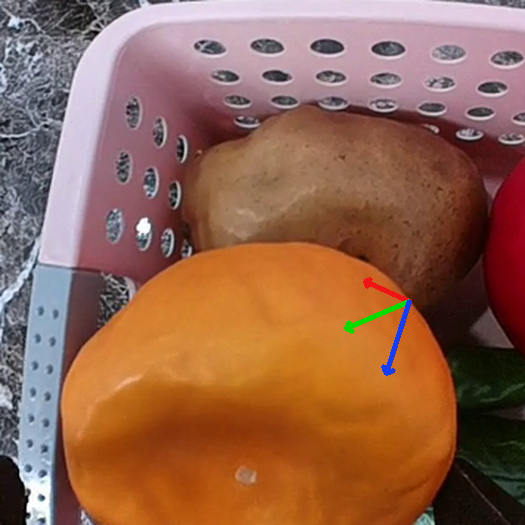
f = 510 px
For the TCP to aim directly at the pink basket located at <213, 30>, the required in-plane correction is 0.4 centimetres to the left and 8.3 centimetres up.
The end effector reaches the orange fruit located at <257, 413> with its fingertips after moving 0.4 centimetres to the right, 2.8 centimetres up and 0.4 centimetres back.
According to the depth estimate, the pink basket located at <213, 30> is 11.4 centimetres from the camera.
